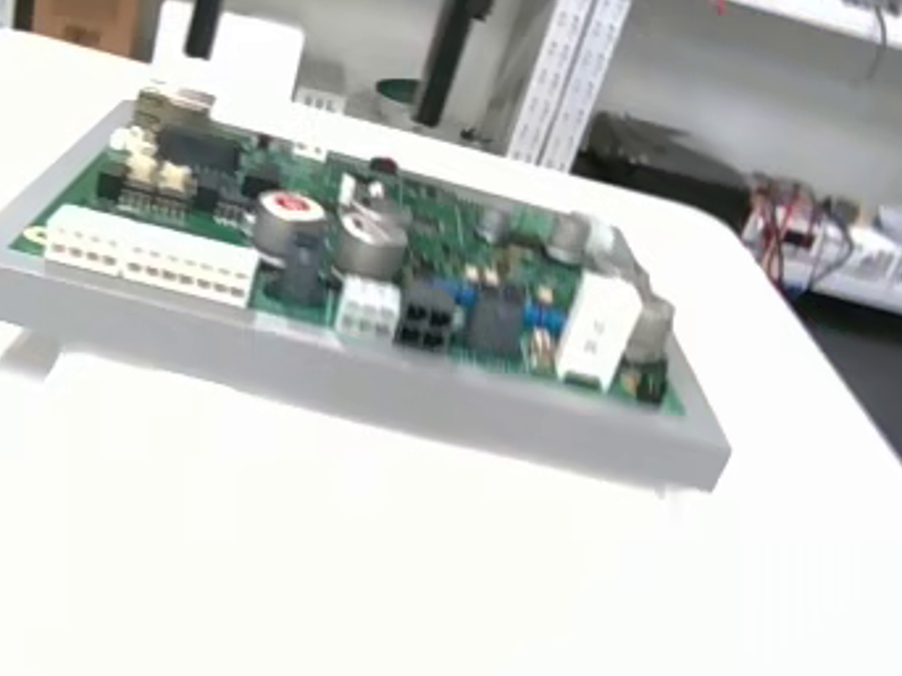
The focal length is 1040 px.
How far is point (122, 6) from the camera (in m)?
2.430
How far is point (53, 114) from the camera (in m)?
0.807
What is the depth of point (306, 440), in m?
0.282
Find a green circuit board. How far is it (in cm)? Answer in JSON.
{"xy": [445, 235], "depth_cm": 34.8}
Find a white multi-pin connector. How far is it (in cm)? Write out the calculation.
Position in the image: (95, 243)
Edge pixels: (49, 230), (253, 279)
Apparent span = √((253 − 49)² + (279 − 230)²) = 210 px
Physical span ≈ 5.3 cm
Depth = focal length × physical span ÷ apparent span = 1040 × 5.3 ÷ 210 = 26.2 cm
